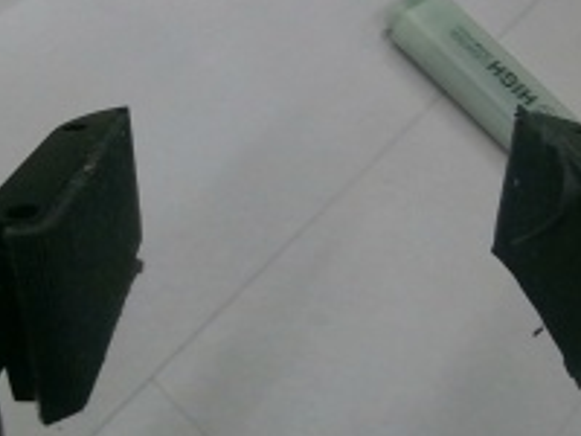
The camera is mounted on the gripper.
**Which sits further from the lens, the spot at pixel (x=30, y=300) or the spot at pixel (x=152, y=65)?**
the spot at pixel (x=152, y=65)

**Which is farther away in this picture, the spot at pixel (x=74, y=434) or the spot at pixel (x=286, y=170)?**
the spot at pixel (x=286, y=170)

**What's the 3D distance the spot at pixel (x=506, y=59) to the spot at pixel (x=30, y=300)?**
0.185 m

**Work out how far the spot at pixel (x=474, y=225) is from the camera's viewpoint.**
0.196 m

